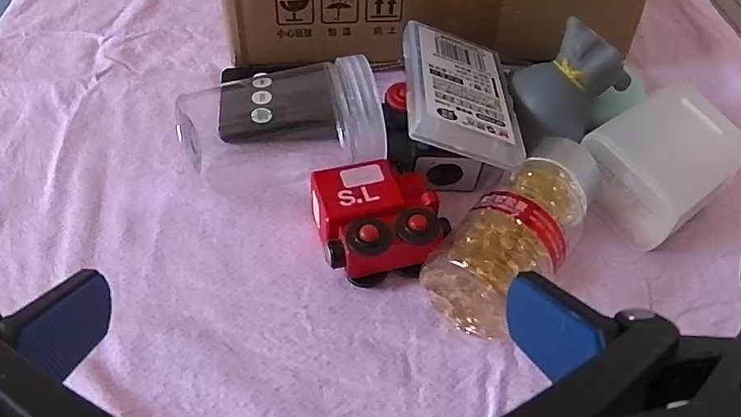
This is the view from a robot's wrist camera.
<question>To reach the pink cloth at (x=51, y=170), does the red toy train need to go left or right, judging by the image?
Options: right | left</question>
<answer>left</answer>
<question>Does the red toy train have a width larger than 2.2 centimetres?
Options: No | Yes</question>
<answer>Yes</answer>
